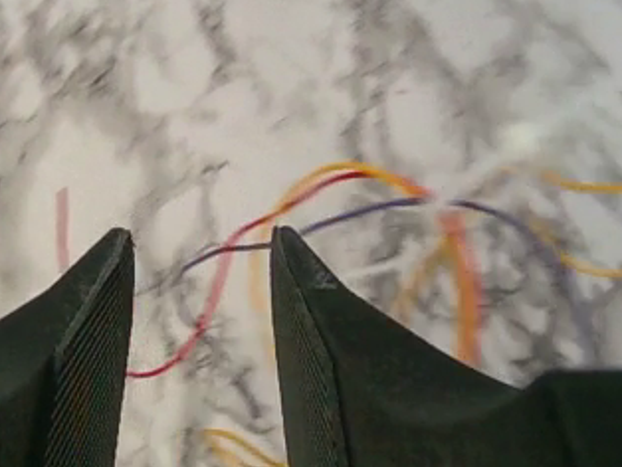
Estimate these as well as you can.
### I'd like the distance from the camera to the surface at (x=304, y=12). Round it. Tell me briefly.
Roughly 51cm.

### At what distance from the camera does the surface at (x=337, y=54) appear? Round it. Tell me briefly.
Its depth is about 50cm.

### Depth to the surface at (x=317, y=74), please. Round it. Tell me briefly.
48cm, roughly.

### Depth reading at the surface at (x=66, y=131)? Round it. Tell me briefly.
Somewhere near 39cm.

### Give the 3D distance separating the surface at (x=337, y=54) and the surface at (x=317, y=74). Round it. Tell me briefly.
Around 3cm.

### How far does the camera sit from the surface at (x=272, y=181)? Round it. Tell me briefly.
About 42cm from the camera.

### What's the camera depth reading for the surface at (x=171, y=210)? Round it. Tell me briefly.
About 39cm.

